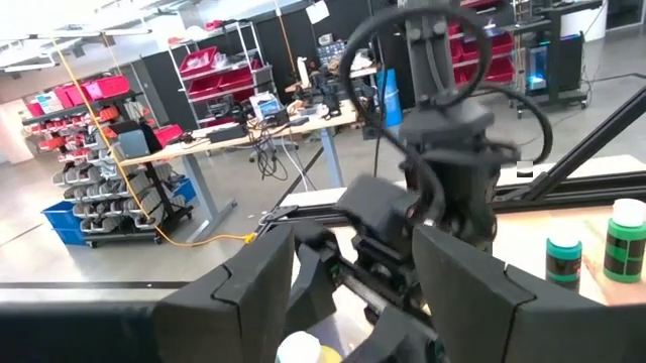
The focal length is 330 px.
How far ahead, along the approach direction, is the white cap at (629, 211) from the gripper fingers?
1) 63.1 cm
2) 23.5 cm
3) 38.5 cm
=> 2
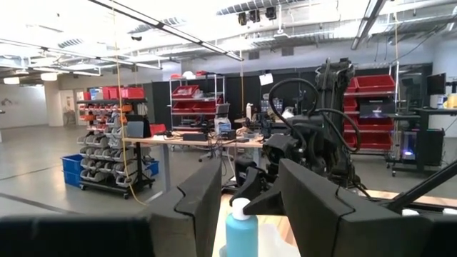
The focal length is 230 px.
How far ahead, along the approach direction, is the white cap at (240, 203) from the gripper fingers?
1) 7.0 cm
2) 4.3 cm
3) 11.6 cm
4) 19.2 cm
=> 4
